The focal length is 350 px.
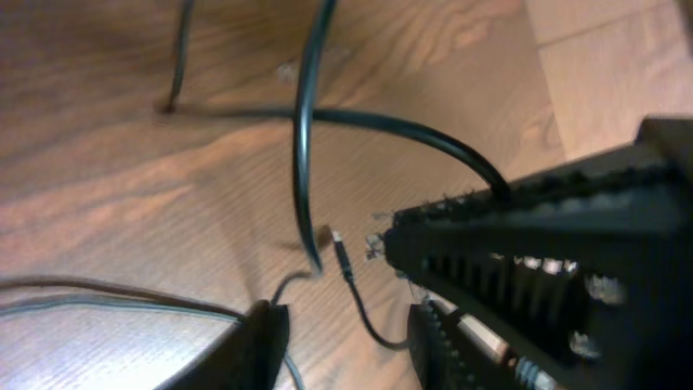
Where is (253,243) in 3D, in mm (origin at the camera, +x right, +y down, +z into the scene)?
(-67, 33, 247)

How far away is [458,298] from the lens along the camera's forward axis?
0.109m

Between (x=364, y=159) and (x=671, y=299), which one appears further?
(x=364, y=159)

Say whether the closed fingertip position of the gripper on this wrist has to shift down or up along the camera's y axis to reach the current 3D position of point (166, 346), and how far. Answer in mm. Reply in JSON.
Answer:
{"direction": "down", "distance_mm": 55}

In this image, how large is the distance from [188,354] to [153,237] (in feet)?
0.247

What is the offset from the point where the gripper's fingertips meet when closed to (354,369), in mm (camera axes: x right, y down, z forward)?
(6, 115, 204)

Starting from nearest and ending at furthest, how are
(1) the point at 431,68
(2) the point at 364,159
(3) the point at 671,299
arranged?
(3) the point at 671,299, (2) the point at 364,159, (1) the point at 431,68

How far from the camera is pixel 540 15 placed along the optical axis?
604 millimetres

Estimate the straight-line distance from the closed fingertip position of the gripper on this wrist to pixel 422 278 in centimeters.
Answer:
3.2

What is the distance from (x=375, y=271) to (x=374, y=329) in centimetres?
5.2

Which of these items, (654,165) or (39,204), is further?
(39,204)

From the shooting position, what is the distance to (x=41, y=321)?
171 millimetres

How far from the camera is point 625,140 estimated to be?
2.059 feet

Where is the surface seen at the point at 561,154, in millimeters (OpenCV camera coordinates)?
(411, -80, 676)

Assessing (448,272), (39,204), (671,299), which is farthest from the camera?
(39,204)

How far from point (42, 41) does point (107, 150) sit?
60 mm

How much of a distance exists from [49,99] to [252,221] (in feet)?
0.425

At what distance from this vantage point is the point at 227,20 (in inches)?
9.63

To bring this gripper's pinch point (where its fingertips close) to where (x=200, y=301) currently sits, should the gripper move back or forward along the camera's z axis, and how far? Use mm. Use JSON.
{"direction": "forward", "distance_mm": 125}

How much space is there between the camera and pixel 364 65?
33.2 cm

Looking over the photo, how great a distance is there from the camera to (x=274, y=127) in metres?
0.264

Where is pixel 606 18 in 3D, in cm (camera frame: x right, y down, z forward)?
(41.5, -28.4, 56.0)

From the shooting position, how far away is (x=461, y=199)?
113mm

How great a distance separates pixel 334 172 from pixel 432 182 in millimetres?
140

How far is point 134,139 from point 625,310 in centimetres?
23.1

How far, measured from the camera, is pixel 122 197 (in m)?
0.196

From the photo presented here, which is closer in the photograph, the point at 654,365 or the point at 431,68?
the point at 654,365
